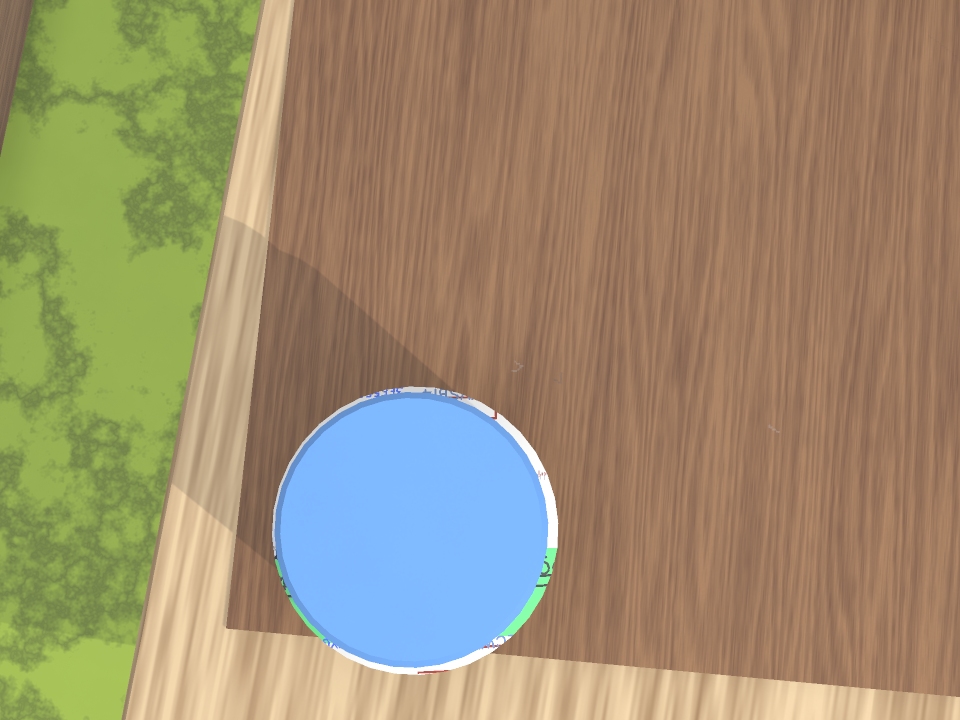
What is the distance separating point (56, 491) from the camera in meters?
1.168

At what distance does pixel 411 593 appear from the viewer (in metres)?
0.442

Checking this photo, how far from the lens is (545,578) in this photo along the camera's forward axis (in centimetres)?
46.1

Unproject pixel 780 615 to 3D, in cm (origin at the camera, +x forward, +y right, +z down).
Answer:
(53.4, 10.6, 9.0)

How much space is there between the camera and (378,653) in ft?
1.445

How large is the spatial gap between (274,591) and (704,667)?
0.507 ft

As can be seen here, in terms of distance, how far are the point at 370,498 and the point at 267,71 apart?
19.5cm

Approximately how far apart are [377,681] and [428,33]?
0.779ft

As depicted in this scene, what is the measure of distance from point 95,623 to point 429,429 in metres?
0.781

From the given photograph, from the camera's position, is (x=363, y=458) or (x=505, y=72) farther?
(x=505, y=72)

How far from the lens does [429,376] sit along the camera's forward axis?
21.54 inches

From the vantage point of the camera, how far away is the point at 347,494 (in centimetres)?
44.6

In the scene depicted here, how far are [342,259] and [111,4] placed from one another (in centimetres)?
74.8

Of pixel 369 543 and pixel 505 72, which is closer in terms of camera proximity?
pixel 369 543

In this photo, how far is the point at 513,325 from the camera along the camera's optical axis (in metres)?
0.549

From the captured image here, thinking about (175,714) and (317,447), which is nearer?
(317,447)

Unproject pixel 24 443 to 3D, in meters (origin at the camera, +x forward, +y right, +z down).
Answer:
(1.173, -0.353, 0.065)

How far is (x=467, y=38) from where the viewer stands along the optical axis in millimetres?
562

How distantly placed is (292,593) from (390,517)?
3.6cm

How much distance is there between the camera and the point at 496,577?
442 millimetres

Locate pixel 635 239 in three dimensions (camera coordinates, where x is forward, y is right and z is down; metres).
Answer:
(0.552, 0.057, -0.044)
